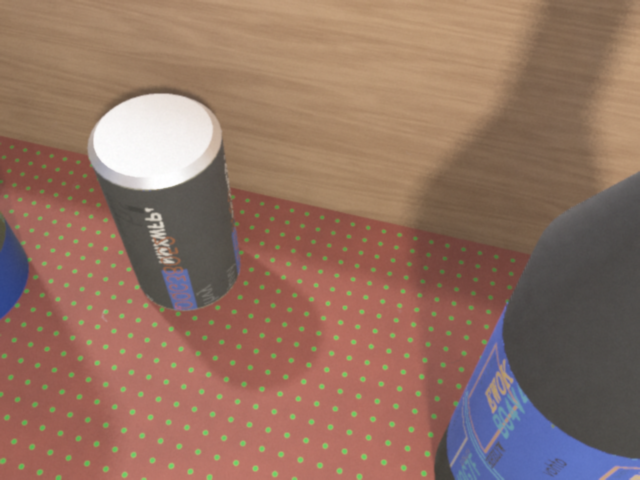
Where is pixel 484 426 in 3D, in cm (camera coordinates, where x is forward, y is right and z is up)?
(25.1, 6.4, -7.3)

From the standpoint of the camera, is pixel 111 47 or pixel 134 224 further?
pixel 111 47

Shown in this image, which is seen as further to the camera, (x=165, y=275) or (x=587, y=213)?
(x=165, y=275)

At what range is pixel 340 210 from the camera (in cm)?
44.7

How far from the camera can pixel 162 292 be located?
38.0 cm

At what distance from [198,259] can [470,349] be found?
170 mm

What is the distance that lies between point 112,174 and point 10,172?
20.4cm

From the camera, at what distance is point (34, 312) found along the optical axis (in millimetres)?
397

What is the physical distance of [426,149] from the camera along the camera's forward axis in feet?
1.246

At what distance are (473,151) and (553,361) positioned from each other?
0.203 meters

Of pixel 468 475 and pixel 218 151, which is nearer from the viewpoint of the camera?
pixel 468 475

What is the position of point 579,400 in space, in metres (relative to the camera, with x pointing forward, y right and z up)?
(0.188, 0.076, -0.047)

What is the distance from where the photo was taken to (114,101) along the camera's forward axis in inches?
16.58

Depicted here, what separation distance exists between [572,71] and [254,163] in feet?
0.679

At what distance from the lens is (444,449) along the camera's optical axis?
1.044ft

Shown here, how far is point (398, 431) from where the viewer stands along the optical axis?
0.356m

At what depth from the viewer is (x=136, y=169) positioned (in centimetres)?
30.5
